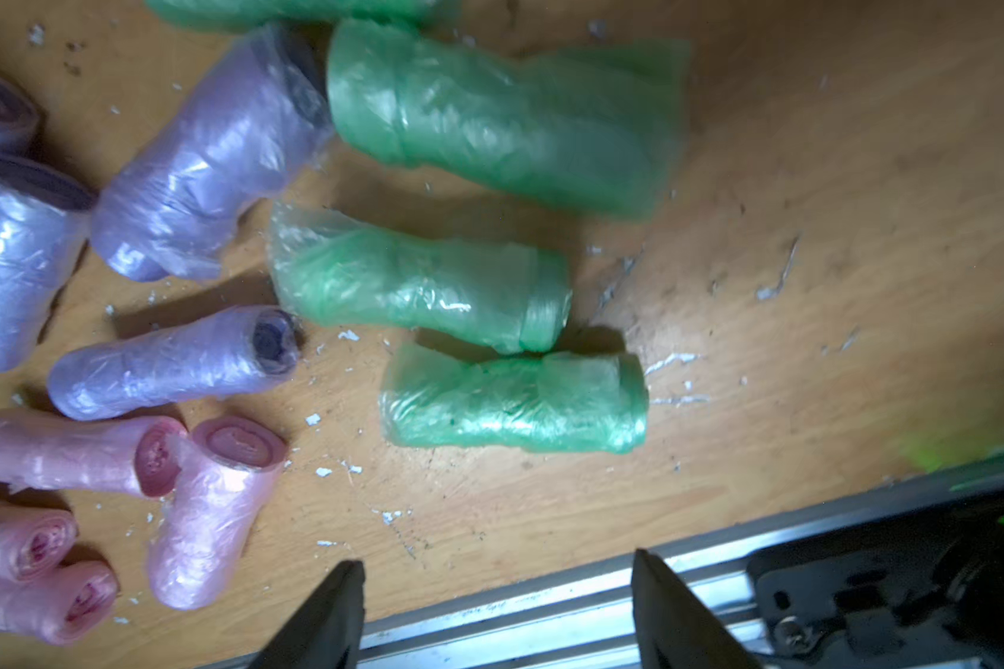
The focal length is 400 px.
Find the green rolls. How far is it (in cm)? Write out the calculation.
Pixel: (416, 289)
Edges: (268, 258), (570, 306)
Size in the image = sqrt((570 - 268)^2 + (306 - 258)^2) = 306 px
Physical size ≈ 10.9 cm
Distance from the camera = focal length * physical size / size in the image = 400 * 10.9 / 306 = 14.2 cm
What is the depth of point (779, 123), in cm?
14.1
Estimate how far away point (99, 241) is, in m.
0.154
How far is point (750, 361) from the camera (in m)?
0.166
